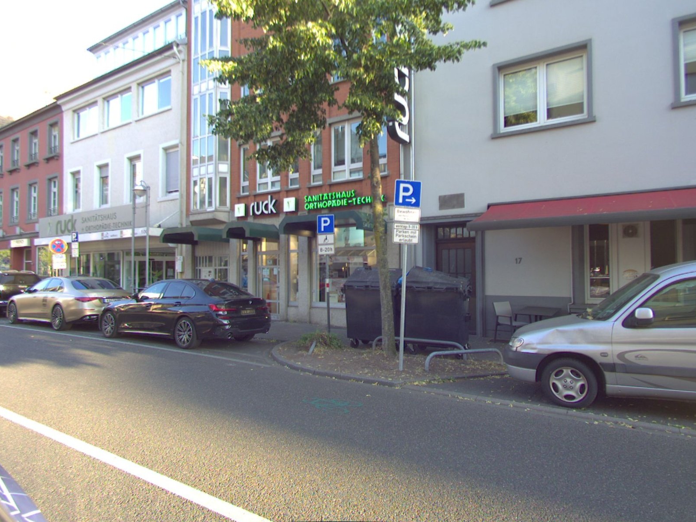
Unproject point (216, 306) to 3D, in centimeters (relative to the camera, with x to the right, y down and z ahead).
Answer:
(-264, 89, 865)

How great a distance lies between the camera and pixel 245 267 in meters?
15.0

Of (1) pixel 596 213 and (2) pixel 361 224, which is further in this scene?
(2) pixel 361 224

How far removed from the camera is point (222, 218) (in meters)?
14.6

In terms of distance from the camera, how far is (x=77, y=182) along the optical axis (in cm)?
2124

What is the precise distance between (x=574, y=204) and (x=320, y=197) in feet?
21.5

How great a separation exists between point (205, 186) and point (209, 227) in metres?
2.09

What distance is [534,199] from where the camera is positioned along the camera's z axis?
9.54 metres

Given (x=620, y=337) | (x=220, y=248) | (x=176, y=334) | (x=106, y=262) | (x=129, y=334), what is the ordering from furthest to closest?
(x=106, y=262) → (x=220, y=248) → (x=129, y=334) → (x=176, y=334) → (x=620, y=337)

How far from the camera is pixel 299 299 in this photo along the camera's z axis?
42.2 ft

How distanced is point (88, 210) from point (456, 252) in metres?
17.4

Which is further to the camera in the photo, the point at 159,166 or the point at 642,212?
the point at 159,166

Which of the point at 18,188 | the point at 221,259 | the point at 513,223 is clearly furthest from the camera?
the point at 18,188

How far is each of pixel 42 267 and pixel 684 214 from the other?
26958mm

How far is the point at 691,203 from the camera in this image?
22.2ft

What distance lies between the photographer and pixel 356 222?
10391 mm

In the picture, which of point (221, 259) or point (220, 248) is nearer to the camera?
point (220, 248)

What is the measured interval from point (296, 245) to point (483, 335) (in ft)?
21.1

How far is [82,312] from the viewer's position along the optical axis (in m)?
11.4

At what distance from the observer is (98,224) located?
17.0 meters

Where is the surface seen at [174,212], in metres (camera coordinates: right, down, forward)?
(-6.63, -1.80, 16.41)

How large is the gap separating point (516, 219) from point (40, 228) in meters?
20.9

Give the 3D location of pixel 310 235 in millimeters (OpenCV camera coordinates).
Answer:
(-1103, -743, 12690)
